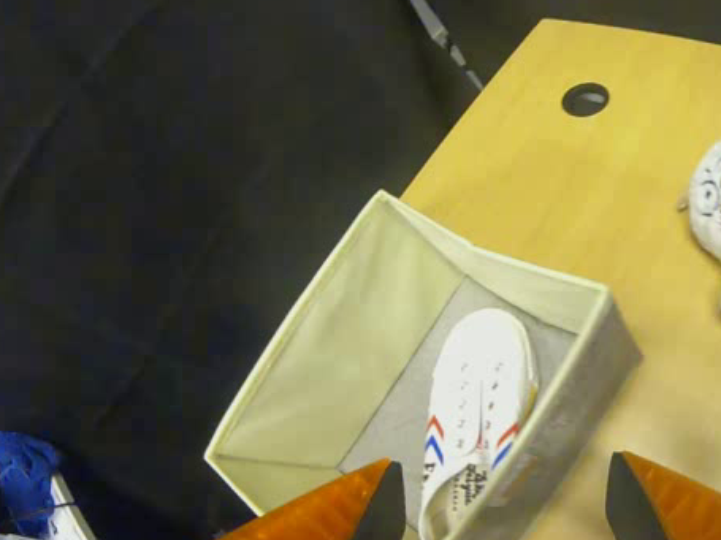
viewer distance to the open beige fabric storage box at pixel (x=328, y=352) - 39.3 centimeters.
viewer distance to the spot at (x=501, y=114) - 54.8 centimeters.
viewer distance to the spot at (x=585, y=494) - 32.1 centimeters.
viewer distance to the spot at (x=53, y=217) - 66.6 centimeters.
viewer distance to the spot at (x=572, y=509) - 32.1 centimeters.
